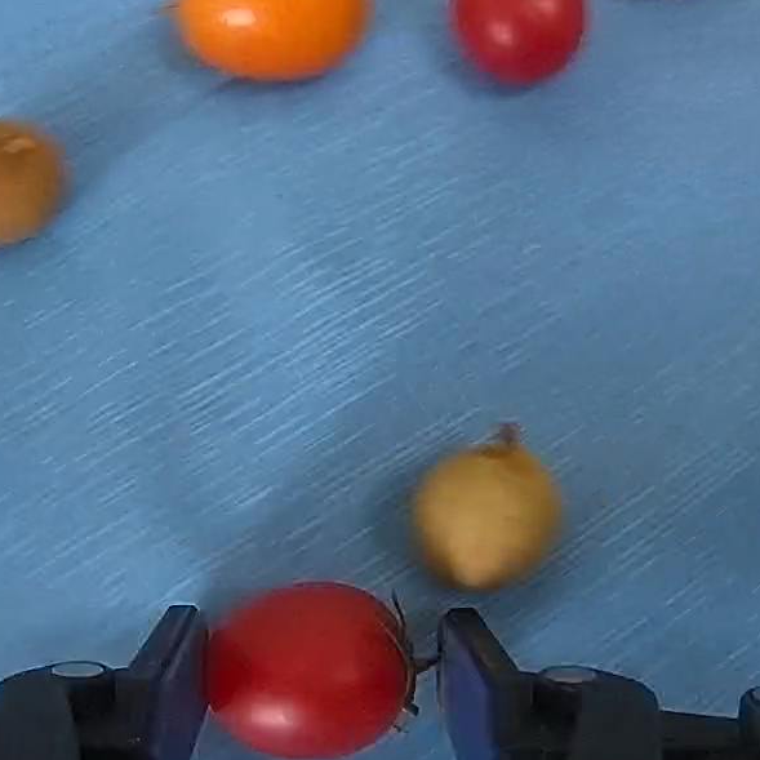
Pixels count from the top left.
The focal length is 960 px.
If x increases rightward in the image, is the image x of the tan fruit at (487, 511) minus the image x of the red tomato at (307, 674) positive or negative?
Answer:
Positive
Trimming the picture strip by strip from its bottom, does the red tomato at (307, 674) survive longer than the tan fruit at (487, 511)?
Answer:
No
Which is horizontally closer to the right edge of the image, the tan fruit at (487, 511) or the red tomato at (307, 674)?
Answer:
The tan fruit
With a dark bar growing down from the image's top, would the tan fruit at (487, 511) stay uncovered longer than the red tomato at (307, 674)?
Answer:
No
